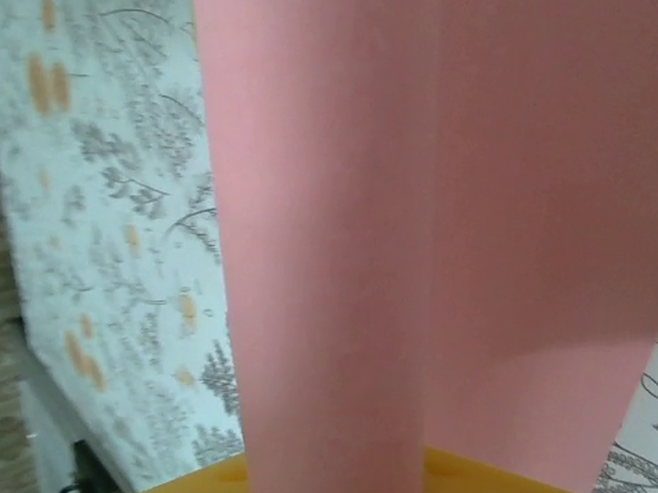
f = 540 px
From the camera's viewpoint, the closer of pixel [485, 407] and pixel [78, 111] is pixel [485, 407].
distance from pixel [581, 377] to pixel [485, 407] is roughly 19 mm
Looking at pixel [180, 130] and pixel [614, 416], the one further back is pixel [180, 130].
Of pixel [86, 78] and pixel [581, 377], the more remote from the camera is pixel [86, 78].
Relative to the camera, pixel [104, 288] sits at a depth of 337 mm.
